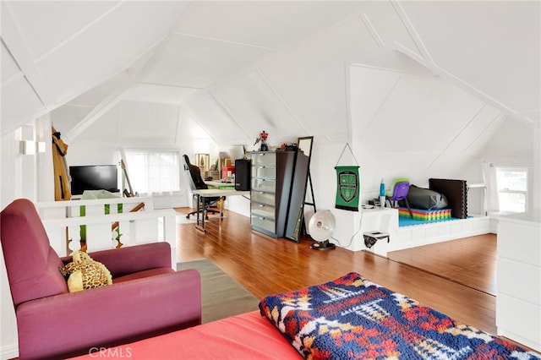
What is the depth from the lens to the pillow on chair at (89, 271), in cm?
200.2
